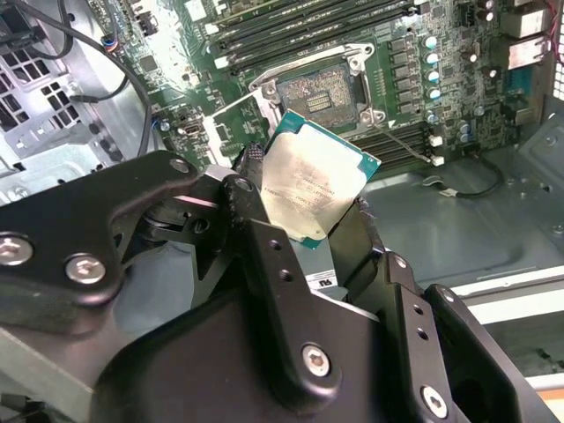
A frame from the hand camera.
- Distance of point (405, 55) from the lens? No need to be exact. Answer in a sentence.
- The camera is 0.27 meters from point (405, 55).
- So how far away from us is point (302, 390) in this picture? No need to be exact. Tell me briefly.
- About 0.06 meters.
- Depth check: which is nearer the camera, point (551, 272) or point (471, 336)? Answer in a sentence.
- Point (471, 336) is closer to the camera.
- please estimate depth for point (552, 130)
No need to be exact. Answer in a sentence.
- Its depth is about 0.24 meters.
